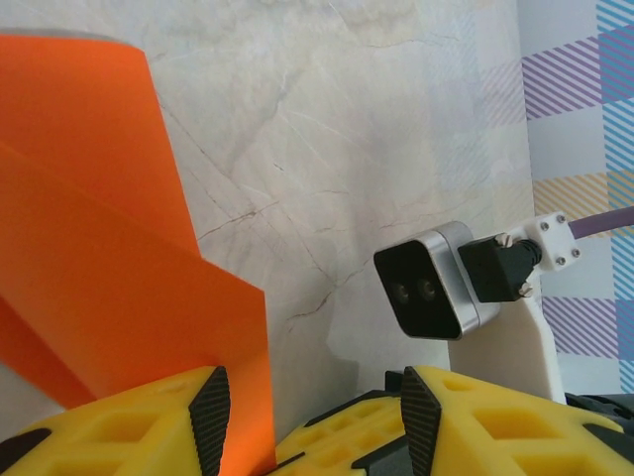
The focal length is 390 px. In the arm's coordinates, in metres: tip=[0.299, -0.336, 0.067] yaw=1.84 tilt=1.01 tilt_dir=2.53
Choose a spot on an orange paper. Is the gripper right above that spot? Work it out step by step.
Orange paper: at (115, 306)
Where the gripper would land: (260, 375)
Offset right in the image ≈ -0.040 m
Offset up in the image ≈ 0.020 m
Image right, in the arm's axes = (cos(yaw), sin(yaw)) = (cos(1.84), sin(1.84)) = (-0.266, 0.964)
Image up, in the arm's axes = (-sin(yaw), cos(yaw)) = (-0.964, -0.266)
Move = offset right * image right + offset up * image up = -0.040 * (-0.266, 0.964) + 0.020 * (-0.964, -0.266) = (-0.009, -0.044) m
Goal = tip + move = (0.299, -0.336) + (-0.009, -0.044) = (0.290, -0.380) m
Distance to move = sqrt((-0.009)^2 + (-0.044)^2) = 0.045 m
Lined up (within 0.02 m)? 0.045 >= 0.02, so no
